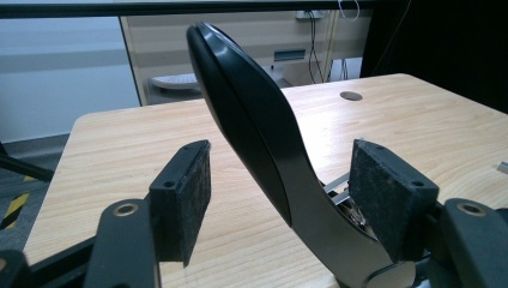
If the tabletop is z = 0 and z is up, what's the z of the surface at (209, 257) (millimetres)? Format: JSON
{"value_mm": 0}

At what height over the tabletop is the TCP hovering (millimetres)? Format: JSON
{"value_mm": 167}

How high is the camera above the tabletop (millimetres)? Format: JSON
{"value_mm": 237}

